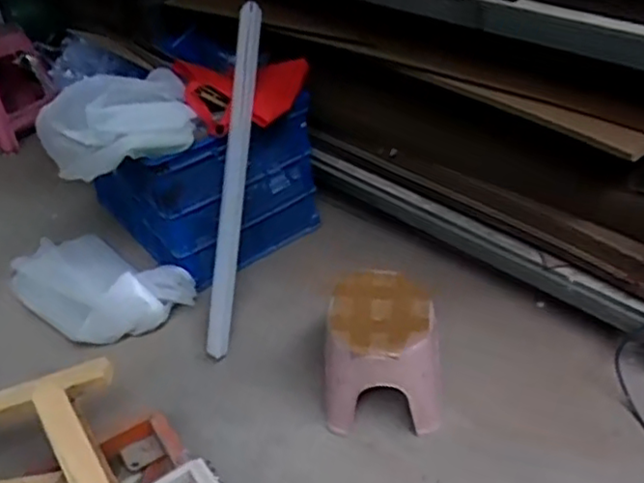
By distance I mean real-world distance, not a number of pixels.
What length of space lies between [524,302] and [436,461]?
0.648 meters

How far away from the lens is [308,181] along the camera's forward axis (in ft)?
6.935

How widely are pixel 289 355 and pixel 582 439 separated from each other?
30.04 inches

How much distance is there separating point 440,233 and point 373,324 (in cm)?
57.3

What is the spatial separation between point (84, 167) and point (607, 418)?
144.6cm

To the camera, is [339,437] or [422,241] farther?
[422,241]

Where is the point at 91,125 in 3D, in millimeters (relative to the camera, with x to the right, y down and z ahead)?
(-578, -291, 1653)

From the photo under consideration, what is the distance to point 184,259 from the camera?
6.376ft

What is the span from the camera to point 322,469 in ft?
4.938

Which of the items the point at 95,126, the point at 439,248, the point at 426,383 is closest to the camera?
the point at 426,383

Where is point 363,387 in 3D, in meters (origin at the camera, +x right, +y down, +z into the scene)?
(0.094, 0.332, 1.499)

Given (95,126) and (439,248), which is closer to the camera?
(95,126)

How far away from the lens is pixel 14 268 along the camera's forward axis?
215.2cm

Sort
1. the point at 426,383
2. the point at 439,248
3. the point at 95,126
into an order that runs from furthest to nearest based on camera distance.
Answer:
the point at 439,248 → the point at 95,126 → the point at 426,383

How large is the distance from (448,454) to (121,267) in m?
1.158

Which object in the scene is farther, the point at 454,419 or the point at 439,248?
the point at 439,248

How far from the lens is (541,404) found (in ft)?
5.358

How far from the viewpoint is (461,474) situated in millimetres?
1469

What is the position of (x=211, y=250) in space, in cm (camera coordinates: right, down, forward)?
(-32.4, 2.7, 194.0)

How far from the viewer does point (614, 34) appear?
1252mm

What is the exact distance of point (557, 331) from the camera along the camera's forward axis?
72.31 inches

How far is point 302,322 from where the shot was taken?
1.861m

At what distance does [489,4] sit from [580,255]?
72.7 cm
